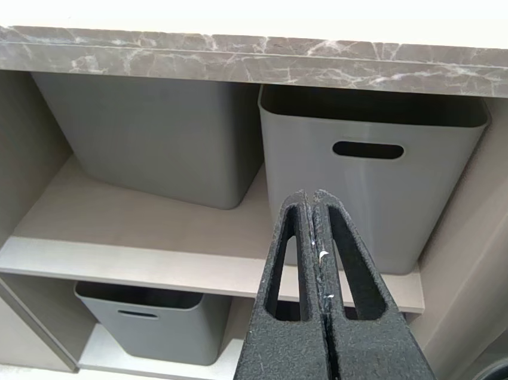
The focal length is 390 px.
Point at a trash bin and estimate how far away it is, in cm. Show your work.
Pixel: (374, 147)
Edges: (267, 175), (453, 186)
Apparent size = √((453 − 267)² + (186 − 175)²) = 186 px
Actual size ≈ 23.3 cm
Depth = focal length × actual size / apparent size = 390 × 23.3 / 186 = 48.9 cm
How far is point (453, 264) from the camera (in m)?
0.51
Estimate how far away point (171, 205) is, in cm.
75.9
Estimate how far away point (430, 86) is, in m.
0.29
